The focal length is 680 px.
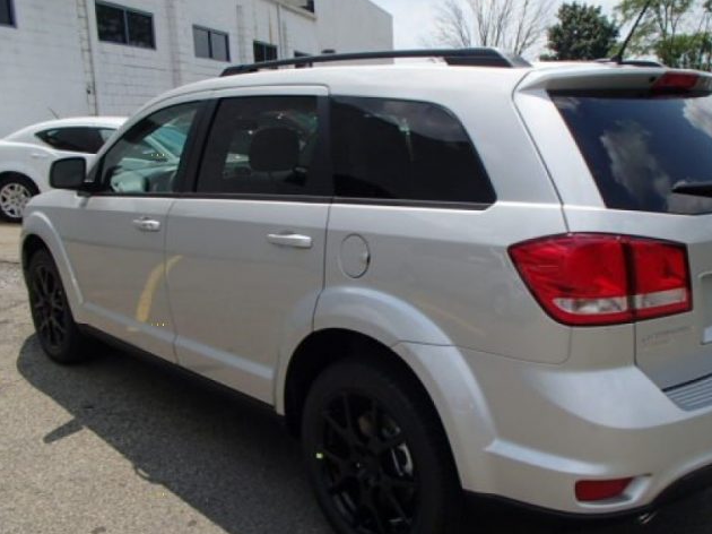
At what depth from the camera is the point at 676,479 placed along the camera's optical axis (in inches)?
76.3

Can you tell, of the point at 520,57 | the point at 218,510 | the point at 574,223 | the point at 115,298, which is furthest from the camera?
the point at 115,298

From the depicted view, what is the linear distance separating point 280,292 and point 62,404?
2036 mm

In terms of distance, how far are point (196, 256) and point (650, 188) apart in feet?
6.34

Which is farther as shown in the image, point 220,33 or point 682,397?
point 220,33

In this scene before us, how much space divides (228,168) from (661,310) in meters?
1.94

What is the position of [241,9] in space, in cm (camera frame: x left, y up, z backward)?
(341, 767, -2045)

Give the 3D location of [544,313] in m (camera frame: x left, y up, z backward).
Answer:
(-0.53, -0.13, -1.90)

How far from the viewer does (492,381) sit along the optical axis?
6.63 feet

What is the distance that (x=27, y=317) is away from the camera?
5.71 metres

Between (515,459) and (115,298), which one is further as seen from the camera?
(115,298)

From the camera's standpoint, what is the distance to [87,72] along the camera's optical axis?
13.9 meters

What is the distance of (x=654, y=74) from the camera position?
7.48 ft

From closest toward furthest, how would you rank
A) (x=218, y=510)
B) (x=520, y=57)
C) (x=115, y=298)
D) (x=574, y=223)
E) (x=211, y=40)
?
(x=574, y=223), (x=520, y=57), (x=218, y=510), (x=115, y=298), (x=211, y=40)

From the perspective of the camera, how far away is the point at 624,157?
206 cm

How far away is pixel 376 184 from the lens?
7.96ft

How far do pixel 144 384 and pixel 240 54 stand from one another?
1789 centimetres

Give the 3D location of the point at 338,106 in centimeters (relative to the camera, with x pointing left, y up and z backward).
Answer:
(7, 61, -262)

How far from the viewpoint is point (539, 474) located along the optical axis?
196 centimetres

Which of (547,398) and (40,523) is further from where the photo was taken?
(40,523)

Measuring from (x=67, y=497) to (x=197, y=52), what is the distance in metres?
17.0

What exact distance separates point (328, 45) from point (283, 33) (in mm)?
5388

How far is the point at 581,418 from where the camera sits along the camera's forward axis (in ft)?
6.13
